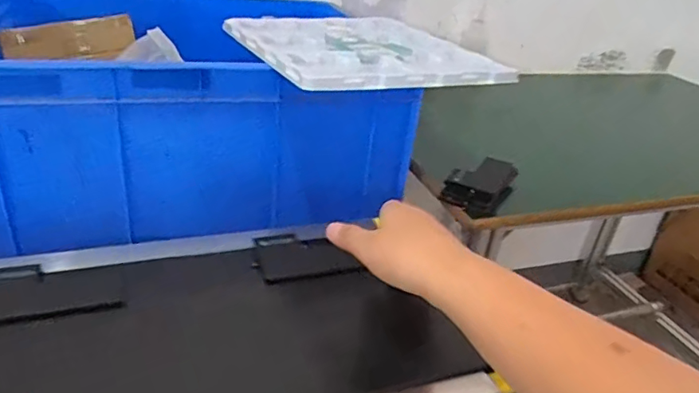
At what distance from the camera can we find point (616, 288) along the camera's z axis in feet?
5.32

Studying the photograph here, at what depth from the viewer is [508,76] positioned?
629 millimetres

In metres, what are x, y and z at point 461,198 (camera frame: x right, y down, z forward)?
(0.144, 0.002, 0.674)

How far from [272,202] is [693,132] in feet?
4.32

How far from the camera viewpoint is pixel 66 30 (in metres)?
0.80

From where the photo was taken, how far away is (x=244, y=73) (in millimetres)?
586

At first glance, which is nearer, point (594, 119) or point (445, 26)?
point (445, 26)

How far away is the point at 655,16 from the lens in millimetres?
1482

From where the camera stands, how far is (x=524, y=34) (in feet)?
4.16

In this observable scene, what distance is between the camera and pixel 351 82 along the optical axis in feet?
1.75

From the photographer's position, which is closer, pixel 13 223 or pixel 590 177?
pixel 13 223

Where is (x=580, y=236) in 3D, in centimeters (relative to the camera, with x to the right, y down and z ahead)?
(74.8, 12.9, 170.3)

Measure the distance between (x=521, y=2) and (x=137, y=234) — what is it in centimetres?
101.1

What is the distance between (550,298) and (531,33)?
1.11m

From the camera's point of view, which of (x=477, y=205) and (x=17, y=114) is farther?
(x=477, y=205)

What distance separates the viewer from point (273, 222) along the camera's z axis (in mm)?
685

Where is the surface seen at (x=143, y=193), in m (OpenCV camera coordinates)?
(-0.246, -0.004, 0.620)

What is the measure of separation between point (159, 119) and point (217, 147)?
2.95 inches

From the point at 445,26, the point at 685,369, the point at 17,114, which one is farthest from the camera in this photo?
the point at 445,26

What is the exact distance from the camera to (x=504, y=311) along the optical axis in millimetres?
299

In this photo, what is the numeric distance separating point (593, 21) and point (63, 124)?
1.25 metres

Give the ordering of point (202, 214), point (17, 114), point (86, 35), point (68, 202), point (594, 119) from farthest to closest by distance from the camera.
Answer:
point (594, 119) > point (86, 35) > point (202, 214) > point (68, 202) > point (17, 114)

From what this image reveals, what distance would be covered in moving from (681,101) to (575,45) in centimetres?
36.3
